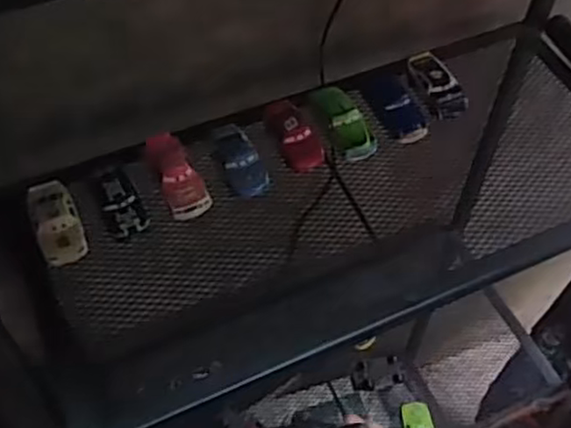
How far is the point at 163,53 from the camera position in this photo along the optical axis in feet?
2.09

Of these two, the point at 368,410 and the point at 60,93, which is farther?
the point at 368,410

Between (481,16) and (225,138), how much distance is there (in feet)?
1.09

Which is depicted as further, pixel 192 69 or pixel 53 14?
pixel 192 69

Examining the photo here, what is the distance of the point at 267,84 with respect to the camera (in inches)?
27.85

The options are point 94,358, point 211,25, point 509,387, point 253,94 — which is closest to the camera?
point 211,25

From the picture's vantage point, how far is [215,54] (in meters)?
0.66

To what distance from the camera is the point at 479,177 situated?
962 mm

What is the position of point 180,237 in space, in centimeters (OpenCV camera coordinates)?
(-12.8, 2.8, 85.4)

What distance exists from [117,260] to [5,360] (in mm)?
165

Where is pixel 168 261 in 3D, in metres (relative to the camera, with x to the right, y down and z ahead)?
(-0.145, 0.059, 0.871)

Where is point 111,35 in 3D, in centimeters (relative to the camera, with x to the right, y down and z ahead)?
(-14.8, -15.2, 59.8)

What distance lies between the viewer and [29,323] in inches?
28.52

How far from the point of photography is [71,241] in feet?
1.83

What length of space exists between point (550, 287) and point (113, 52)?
111.3cm

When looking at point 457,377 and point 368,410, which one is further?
point 457,377

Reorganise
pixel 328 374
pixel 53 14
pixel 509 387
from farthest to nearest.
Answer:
pixel 509 387, pixel 328 374, pixel 53 14

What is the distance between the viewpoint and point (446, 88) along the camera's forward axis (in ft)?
2.16

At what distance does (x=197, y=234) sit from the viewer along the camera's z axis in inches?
34.08

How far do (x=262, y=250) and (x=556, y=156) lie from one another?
444mm

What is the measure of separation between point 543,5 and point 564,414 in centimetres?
95.0

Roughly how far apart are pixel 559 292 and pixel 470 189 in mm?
560

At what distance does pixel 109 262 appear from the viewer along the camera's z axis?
819 millimetres
